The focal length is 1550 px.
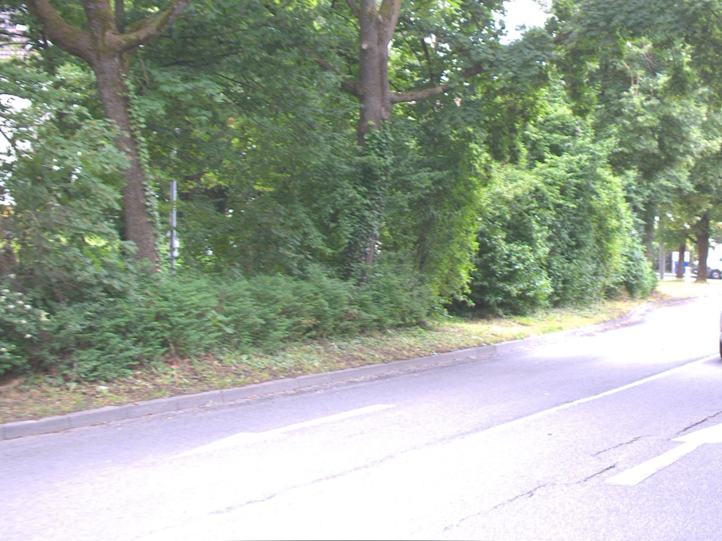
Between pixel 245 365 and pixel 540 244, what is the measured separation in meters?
15.5

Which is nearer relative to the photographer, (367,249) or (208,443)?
(208,443)

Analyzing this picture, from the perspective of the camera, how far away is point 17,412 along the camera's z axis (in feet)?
44.5

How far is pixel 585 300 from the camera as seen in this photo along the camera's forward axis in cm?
3935

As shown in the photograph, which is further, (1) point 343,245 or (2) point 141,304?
(1) point 343,245

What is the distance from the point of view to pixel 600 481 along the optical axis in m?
10.7

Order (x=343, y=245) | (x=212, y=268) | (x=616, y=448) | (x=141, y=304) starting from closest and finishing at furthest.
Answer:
(x=616, y=448)
(x=141, y=304)
(x=212, y=268)
(x=343, y=245)

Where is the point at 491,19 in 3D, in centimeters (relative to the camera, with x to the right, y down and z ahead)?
(220, -421, 2607)

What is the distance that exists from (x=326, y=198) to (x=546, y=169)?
1029cm

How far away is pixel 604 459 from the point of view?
1197 centimetres

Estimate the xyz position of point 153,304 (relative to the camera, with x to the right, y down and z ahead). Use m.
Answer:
(-2.25, 0.36, 16.74)

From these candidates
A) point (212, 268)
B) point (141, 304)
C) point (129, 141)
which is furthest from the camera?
point (212, 268)

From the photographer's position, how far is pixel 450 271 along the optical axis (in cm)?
2733

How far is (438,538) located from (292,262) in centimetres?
1418

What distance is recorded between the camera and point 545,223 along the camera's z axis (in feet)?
108

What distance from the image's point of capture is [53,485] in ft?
34.0

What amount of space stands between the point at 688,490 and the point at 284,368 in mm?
8996

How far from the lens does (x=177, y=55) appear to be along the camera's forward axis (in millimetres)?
20586

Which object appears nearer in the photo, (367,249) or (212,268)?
(212,268)

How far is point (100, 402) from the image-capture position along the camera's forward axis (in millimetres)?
14653

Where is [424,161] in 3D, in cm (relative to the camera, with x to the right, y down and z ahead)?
(109, -187, 2654)

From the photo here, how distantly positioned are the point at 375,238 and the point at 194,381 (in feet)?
26.6

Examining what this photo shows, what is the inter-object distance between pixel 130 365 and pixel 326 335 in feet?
19.4
